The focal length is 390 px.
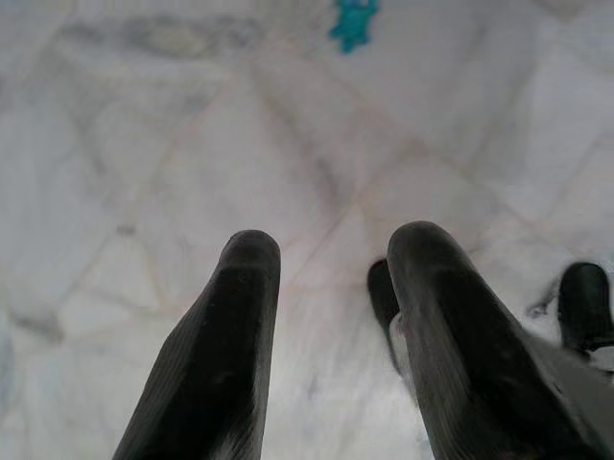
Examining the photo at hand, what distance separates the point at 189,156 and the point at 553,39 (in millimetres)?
630

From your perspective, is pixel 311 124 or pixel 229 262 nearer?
pixel 229 262

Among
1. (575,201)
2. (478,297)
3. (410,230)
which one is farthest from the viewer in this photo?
(575,201)

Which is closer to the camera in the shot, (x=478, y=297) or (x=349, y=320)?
(x=478, y=297)

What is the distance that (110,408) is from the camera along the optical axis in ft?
2.232

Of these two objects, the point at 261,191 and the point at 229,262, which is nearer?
the point at 229,262

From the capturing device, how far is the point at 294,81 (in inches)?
25.47

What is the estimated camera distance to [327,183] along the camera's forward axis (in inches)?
25.27

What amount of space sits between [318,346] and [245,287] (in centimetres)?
60.0

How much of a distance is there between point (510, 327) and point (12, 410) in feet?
3.013

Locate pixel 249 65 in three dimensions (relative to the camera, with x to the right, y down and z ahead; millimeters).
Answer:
(-104, -276, 654)

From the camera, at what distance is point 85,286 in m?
0.687

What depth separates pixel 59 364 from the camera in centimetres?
69.1

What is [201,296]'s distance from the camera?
72mm

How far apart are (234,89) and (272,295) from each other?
641 mm

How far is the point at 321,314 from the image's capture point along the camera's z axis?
2.100 ft

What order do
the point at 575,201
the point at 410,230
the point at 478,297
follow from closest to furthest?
the point at 478,297
the point at 410,230
the point at 575,201

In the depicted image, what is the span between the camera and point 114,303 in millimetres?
679

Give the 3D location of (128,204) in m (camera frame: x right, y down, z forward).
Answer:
(-0.324, -0.041, 0.680)

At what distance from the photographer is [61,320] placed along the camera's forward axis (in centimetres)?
69.2

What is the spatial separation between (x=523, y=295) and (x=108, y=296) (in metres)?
0.702

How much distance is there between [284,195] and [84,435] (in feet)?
1.844

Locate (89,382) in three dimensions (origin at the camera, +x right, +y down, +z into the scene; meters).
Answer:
(-0.397, 0.279, 0.684)
